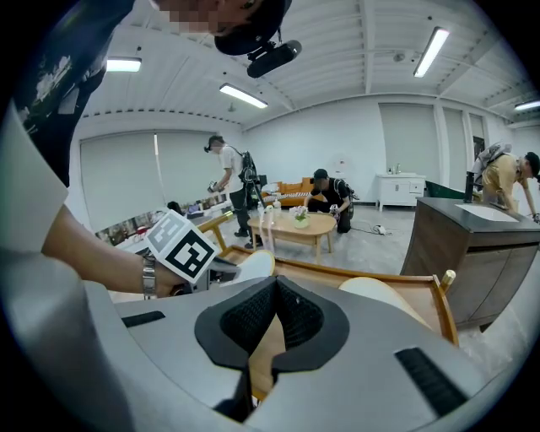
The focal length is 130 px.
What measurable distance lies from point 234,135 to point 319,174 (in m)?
3.42

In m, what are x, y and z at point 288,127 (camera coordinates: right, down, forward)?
(0.365, -2.412, 3.080)

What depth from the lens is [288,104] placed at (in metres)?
2.51

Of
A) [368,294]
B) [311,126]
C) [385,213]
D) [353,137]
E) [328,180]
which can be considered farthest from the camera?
[311,126]

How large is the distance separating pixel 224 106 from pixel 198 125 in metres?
0.83

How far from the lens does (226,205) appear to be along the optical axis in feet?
12.20

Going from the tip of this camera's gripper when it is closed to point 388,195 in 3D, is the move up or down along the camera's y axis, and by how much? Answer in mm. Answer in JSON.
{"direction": "up", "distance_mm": 469}

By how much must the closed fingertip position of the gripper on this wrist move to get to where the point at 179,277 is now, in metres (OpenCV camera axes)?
(-0.125, 0.032, 0.033)

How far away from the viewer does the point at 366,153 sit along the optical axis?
2.37 metres

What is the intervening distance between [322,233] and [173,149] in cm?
357.5

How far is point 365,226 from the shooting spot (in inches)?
71.74

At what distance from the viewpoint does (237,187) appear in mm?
1560

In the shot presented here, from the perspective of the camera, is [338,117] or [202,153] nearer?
[338,117]

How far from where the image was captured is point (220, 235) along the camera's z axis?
1.472 ft

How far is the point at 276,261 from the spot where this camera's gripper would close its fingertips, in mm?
280

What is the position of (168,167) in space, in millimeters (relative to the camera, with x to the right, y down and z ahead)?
(-2504, -1121, 2339)

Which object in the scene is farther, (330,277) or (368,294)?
(330,277)

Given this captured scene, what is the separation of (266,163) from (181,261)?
4055 mm

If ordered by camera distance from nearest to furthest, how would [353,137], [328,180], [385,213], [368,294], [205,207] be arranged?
[368,294] < [328,180] < [385,213] < [353,137] < [205,207]

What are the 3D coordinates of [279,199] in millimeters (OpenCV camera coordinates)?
(107, -420, 3324)

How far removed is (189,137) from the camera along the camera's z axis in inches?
102.70

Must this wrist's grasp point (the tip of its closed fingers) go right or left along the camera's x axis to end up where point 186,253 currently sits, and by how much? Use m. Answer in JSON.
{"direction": "left", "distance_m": 0.107}

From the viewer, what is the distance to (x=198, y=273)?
15.1 centimetres

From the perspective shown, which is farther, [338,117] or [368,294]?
[338,117]

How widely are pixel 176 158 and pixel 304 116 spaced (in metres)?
3.36

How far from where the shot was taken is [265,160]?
3799mm

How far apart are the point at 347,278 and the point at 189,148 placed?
152.86 inches
